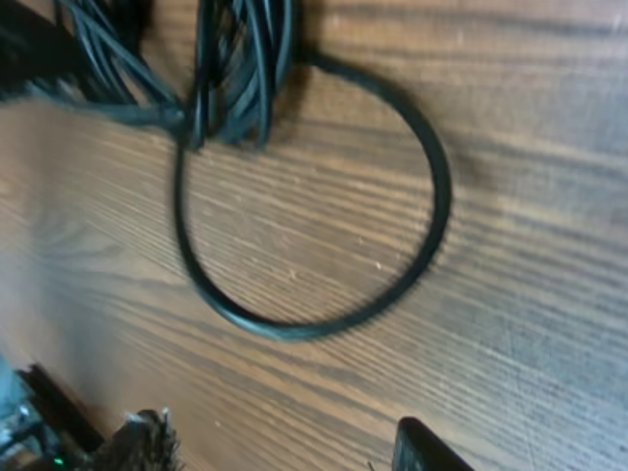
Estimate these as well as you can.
**Question:** From the camera, how far is point (485, 164)? Answer in cm. Answer in a sentence.
**Answer:** In this image, the depth of point (485, 164) is roughly 14 cm.

**Question:** From the camera, how far is point (243, 262)? Answer in cm. Answer in a sentence.
**Answer:** In this image, the depth of point (243, 262) is roughly 22 cm.

**Question:** From the camera, how far is point (190, 319)? Answer in cm. Answer in a sentence.
**Answer:** In this image, the depth of point (190, 319) is roughly 27 cm.

**Question:** From the camera, how far is point (410, 462)? Answer in cm. Answer in a sentence.
**Answer:** In this image, the depth of point (410, 462) is roughly 8 cm.

**Question:** From the camera, how far is point (214, 282)? Answer in cm. Answer in a sentence.
**Answer:** In this image, the depth of point (214, 282) is roughly 24 cm.

**Question:** From the camera, how far is point (411, 229)? Answer in cm. Answer in a sentence.
**Answer:** In this image, the depth of point (411, 229) is roughly 16 cm.

